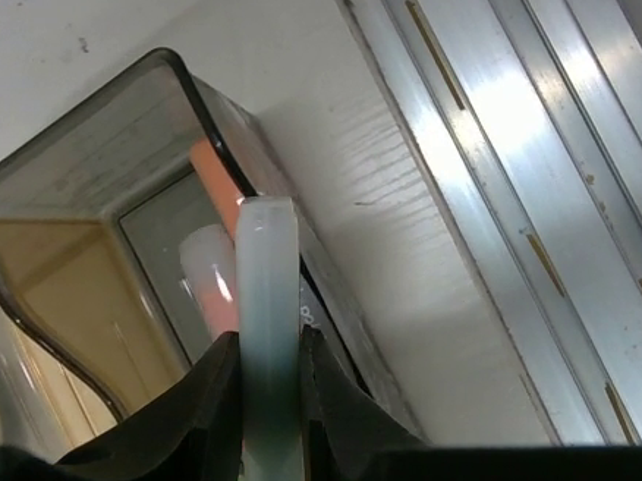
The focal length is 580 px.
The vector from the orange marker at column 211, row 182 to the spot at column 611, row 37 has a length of 14 cm.
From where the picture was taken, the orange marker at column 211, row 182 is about 19 cm away.
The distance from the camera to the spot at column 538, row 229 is 20 cm.
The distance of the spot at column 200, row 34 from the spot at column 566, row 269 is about 15 cm.
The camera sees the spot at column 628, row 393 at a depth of 19 cm.
